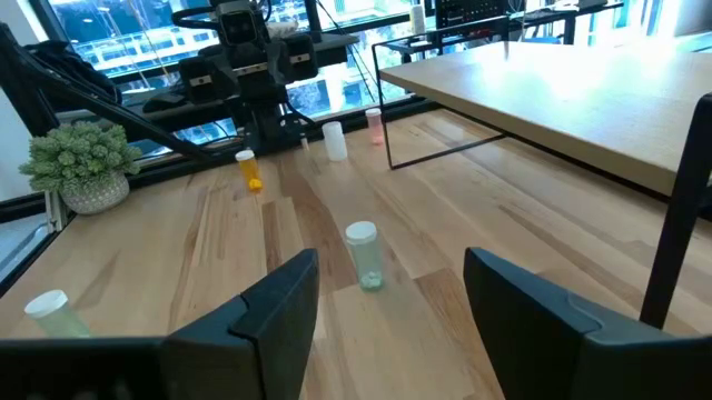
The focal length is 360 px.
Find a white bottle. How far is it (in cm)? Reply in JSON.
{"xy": [335, 140], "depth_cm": 61.0}
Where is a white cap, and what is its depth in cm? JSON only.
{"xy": [50, 300], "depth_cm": 29.6}
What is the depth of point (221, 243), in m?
0.443
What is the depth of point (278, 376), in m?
0.069
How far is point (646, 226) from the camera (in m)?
0.343
